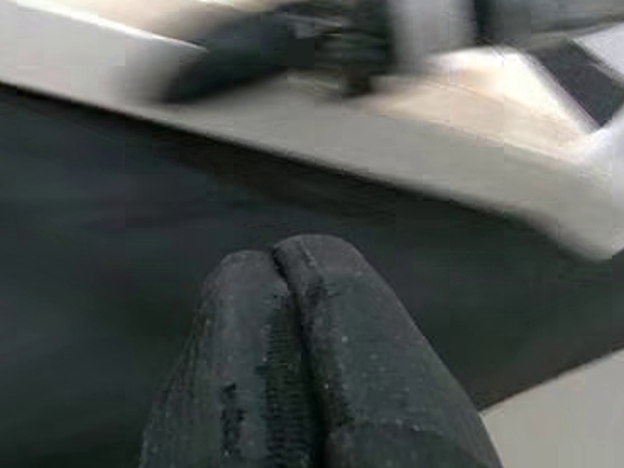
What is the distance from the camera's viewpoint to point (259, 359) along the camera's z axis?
2.66 inches

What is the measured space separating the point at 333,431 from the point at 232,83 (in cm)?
19.0

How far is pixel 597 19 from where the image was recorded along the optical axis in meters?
0.265

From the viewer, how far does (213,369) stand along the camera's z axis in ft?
0.219

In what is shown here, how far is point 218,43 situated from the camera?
22.9cm

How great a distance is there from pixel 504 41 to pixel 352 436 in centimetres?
23.5

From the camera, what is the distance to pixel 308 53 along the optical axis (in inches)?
9.20

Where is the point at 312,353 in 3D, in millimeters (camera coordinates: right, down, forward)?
(0, 12, 71)

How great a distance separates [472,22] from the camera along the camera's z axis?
0.255m

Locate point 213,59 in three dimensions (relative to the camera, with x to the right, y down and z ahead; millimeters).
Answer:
(-33, -58, 231)

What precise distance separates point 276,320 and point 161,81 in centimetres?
18.4

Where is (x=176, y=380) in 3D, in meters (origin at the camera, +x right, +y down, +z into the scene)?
(-0.014, 0.015, 0.070)

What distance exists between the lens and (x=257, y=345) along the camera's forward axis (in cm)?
6.9

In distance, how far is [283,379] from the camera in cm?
6.6

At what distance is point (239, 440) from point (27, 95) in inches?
8.45

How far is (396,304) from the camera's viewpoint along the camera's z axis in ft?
0.260
